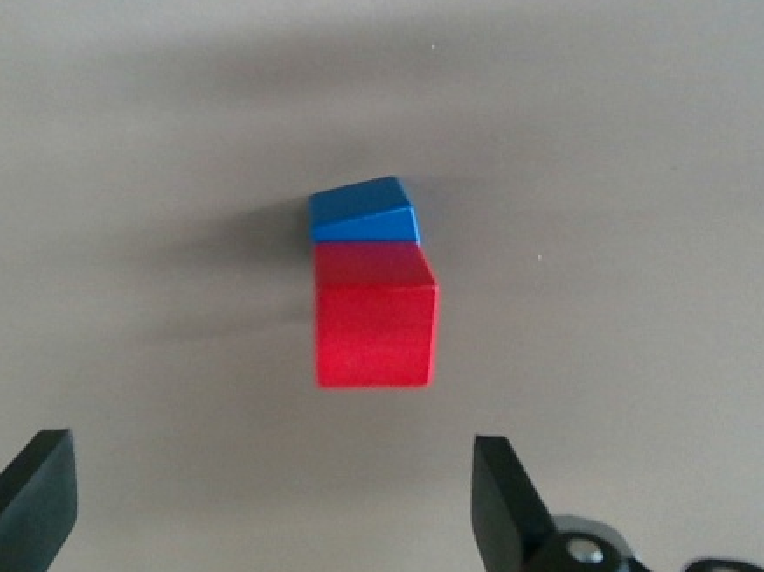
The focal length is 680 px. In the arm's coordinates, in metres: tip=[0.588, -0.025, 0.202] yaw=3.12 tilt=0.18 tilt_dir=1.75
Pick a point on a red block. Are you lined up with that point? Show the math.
Red block: pixel (376, 287)
Spot straight below the gripper: (284, 202)
Error right in the image: about 0.038 m
Error up in the image: about -0.010 m
Image right, in the arm's axes = (cos(yaw), sin(yaw)) = (cos(3.12), sin(3.12)) = (-1.000, 0.022)
Image up, in the arm's axes = (-sin(yaw), cos(yaw)) = (-0.022, -1.000)
Move = error right * image right + error up * image up = 0.038 * (-1.000, 0.022) + (-0.010) * (-0.022, -1.000) = (-0.038, 0.011) m
Goal = tip + move = (0.588, -0.025) + (-0.038, 0.011) = (0.550, -0.014) m
Length of the move = sqrt((-0.038)^2 + 0.011^2) = 0.040 m
Lined up (within 0.02 m)? 0.040 >= 0.02, so no
